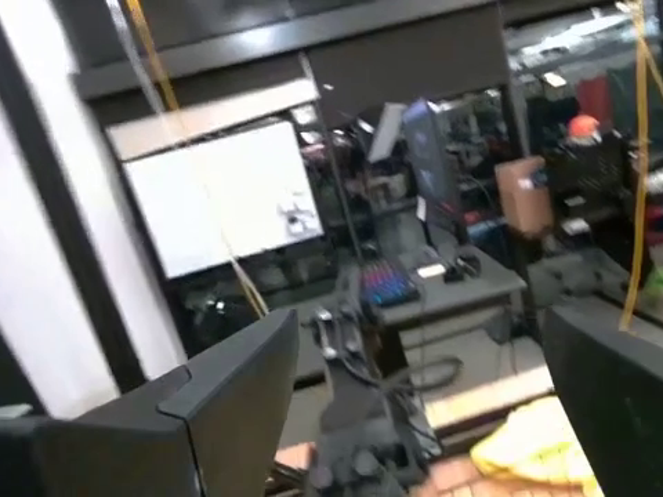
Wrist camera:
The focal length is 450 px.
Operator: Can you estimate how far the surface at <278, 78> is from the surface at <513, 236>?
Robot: They're about 228 cm apart.
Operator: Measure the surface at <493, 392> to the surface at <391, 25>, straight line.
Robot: Best guess: 350 cm.
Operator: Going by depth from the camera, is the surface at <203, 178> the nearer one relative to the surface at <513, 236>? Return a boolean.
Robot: false
